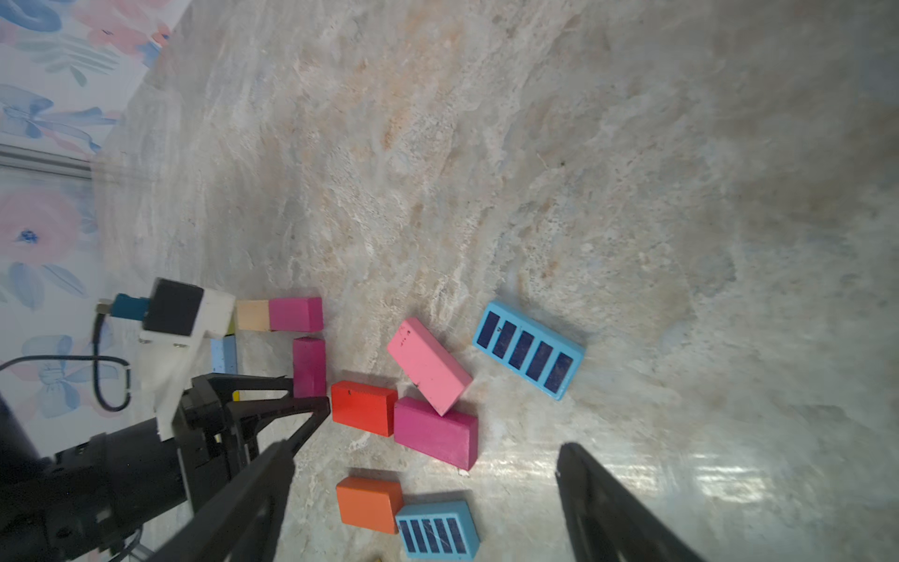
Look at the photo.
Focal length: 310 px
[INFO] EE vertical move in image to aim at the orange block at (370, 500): down
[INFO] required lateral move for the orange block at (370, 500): left
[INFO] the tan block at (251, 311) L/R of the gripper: left
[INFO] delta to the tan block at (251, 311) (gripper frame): 18.9 cm to the left; 8.5 cm down; 21.8 cm forward
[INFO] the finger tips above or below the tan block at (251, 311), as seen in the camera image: below
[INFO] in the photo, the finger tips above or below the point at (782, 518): above
